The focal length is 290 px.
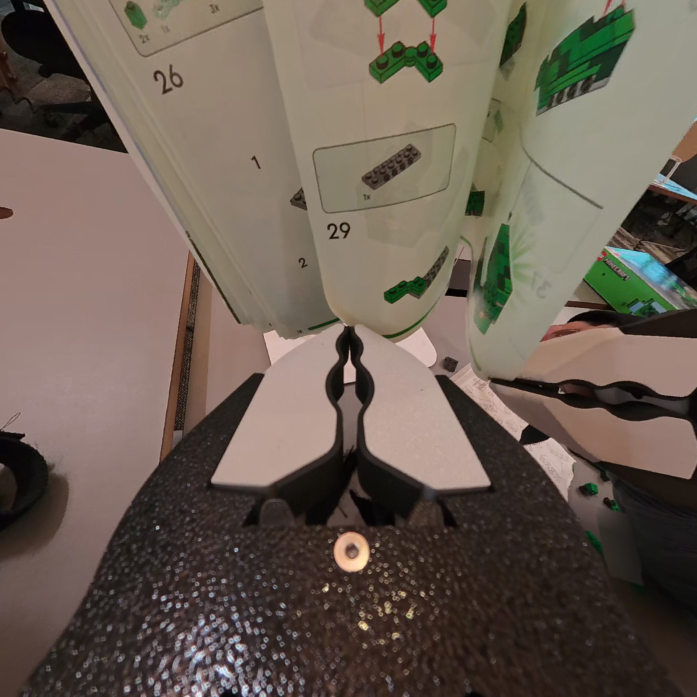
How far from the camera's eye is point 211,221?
0.423 ft

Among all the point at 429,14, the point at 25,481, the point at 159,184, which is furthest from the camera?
the point at 25,481

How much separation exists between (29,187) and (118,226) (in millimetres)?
98

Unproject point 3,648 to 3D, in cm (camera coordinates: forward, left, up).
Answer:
(13.4, 15.9, -13.8)

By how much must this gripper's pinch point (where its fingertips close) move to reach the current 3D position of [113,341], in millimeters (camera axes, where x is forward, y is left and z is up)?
(93, 191, -4)

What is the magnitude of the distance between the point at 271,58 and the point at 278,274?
0.08 meters

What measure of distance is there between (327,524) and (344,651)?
0.780ft

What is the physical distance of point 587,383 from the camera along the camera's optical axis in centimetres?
12.9

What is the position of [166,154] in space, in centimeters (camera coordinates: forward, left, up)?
(11.1, 6.9, 7.3)

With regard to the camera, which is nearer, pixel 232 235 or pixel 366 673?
pixel 366 673

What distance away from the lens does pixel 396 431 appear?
0.08m

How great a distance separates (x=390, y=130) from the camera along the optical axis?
0.283ft

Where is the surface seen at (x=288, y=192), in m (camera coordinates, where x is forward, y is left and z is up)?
(0.123, 0.025, 0.065)

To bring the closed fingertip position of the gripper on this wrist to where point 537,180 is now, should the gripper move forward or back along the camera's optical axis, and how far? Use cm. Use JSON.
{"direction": "back", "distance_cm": 5.3}

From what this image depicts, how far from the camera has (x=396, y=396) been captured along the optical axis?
87 mm

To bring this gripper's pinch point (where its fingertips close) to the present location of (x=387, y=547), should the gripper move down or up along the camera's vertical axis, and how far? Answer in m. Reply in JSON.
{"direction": "down", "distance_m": 0.043}

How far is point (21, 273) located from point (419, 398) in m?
0.35

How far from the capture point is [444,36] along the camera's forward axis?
0.245 ft

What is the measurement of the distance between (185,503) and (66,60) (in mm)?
2104

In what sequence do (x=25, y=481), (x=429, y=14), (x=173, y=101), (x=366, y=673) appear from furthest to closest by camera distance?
(x=25, y=481), (x=173, y=101), (x=429, y=14), (x=366, y=673)

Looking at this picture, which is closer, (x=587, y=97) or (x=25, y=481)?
(x=587, y=97)

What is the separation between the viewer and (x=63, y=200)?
311 millimetres

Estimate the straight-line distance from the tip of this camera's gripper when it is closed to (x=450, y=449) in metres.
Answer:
0.08

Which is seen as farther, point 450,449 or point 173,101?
point 173,101

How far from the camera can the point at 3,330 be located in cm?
21.7

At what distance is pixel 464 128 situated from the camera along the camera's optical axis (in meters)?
0.09

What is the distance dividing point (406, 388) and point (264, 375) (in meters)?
0.05
